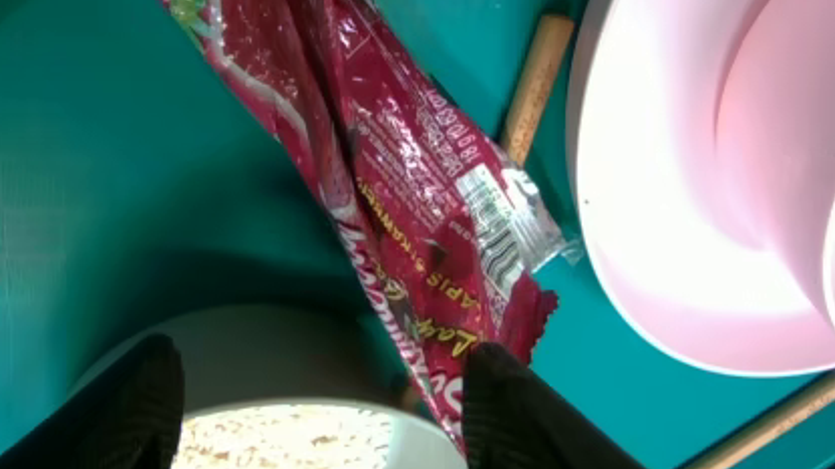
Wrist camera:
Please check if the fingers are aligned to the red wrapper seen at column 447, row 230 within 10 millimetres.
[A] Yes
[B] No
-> [B]
